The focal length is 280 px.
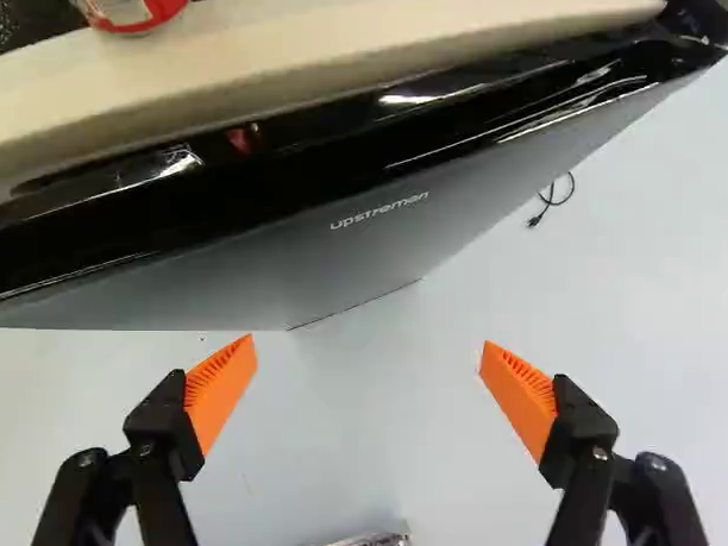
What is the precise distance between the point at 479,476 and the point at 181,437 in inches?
39.57

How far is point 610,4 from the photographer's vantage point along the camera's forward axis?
0.527 feet

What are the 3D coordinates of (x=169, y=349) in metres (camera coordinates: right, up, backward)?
(-0.552, -0.218, -0.807)

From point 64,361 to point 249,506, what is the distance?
0.660 meters

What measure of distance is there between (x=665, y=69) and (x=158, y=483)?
0.337m

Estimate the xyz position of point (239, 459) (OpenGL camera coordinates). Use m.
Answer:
(-0.347, -0.523, -0.773)

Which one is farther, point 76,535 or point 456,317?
point 456,317

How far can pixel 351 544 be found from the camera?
721 mm

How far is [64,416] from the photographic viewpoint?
0.748 metres

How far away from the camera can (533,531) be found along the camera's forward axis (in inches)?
31.65

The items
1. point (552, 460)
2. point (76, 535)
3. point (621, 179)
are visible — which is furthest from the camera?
point (621, 179)

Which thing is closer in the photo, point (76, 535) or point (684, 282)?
point (76, 535)

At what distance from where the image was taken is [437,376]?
2.918 feet

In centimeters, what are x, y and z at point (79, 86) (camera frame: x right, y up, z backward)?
(-12.8, 8.4, -12.9)

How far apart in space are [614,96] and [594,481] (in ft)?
0.691

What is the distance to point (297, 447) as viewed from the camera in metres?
0.795

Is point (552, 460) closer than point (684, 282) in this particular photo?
Yes

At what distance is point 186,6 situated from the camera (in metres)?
0.135

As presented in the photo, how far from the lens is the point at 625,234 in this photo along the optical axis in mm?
1030

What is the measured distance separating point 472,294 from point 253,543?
985 mm

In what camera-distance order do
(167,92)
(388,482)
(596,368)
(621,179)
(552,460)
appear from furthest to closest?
(621,179) > (596,368) > (388,482) > (167,92) > (552,460)

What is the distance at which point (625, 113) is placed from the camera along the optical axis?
0.199 meters

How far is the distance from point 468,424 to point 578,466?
0.902 metres
